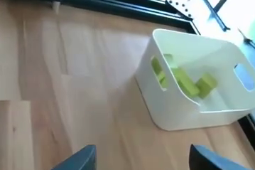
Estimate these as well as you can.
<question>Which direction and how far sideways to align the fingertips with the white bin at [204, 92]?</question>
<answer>Looks like 13.6 centimetres right.</answer>
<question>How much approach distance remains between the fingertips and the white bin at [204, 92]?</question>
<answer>31.2 centimetres ahead.</answer>
